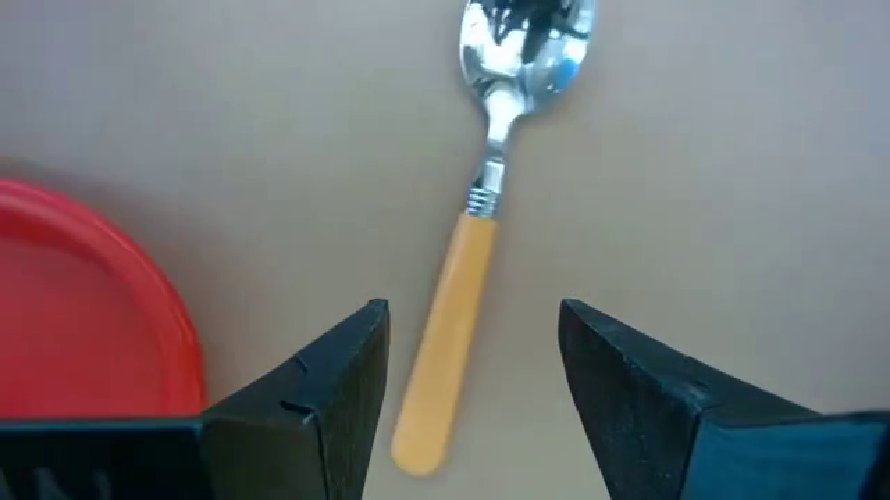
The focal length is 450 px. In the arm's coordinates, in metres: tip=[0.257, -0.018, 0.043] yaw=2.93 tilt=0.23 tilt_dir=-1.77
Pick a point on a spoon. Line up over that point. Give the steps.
Spoon: pixel (479, 209)
Spot straight below the gripper: (468, 265)
Offset right in the picture ≈ 0.005 m
Offset up in the picture ≈ 0.026 m
Picture right, in the arm's axes = (cos(yaw), sin(yaw)) = (cos(2.93), sin(2.93)) = (-0.978, 0.210)
Picture up, in the arm's axes = (-sin(yaw), cos(yaw)) = (-0.210, -0.978)
Move = offset right · picture right + offset up · picture up = 0.005 · (-0.978, 0.210) + 0.026 · (-0.210, -0.978) = (-0.010, -0.024) m
Goal = tip + move = (0.257, -0.018) + (-0.010, -0.024) = (0.247, -0.042) m
Distance to move = √((-0.010)² + (-0.024)²) = 0.026 m
Lined up to begin with (within 0.02 m)? 0.026 ≥ 0.02, so no
